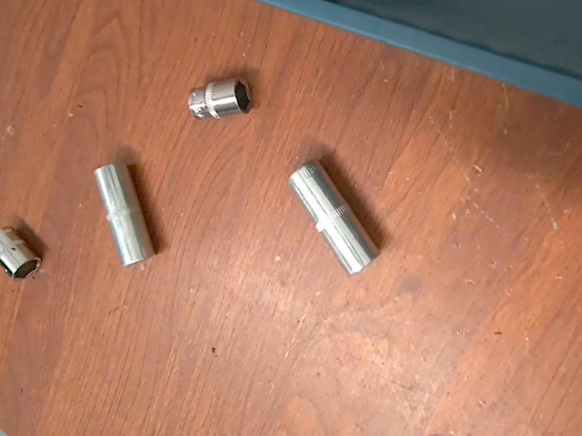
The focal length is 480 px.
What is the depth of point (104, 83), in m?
0.247
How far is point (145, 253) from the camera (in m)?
0.238
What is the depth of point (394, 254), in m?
0.207
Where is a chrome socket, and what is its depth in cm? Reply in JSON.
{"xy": [7, 247], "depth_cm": 27.2}
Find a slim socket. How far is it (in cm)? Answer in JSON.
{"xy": [112, 179], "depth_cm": 23.7}
